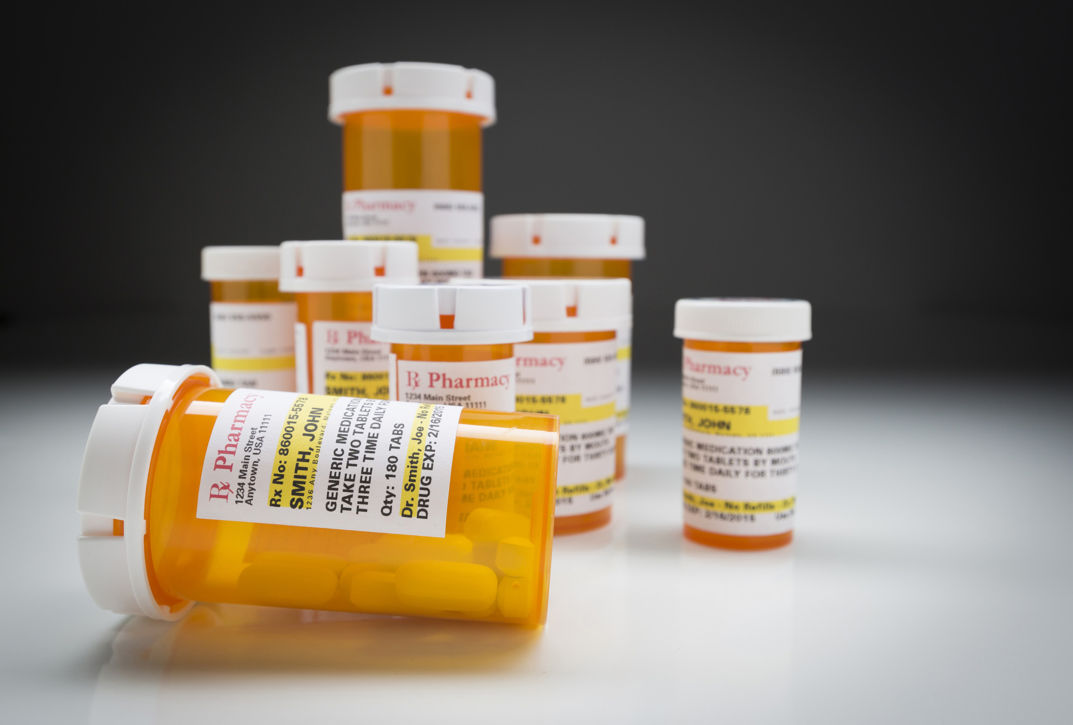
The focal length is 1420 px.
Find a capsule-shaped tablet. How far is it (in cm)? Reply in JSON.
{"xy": [417, 549], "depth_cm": 27.7}
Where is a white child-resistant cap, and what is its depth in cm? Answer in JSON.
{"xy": [126, 488], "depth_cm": 26.8}
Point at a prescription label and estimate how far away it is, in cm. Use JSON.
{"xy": [328, 462], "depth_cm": 27.7}
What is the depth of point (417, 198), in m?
0.38
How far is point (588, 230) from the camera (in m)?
0.41
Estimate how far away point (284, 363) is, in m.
0.41
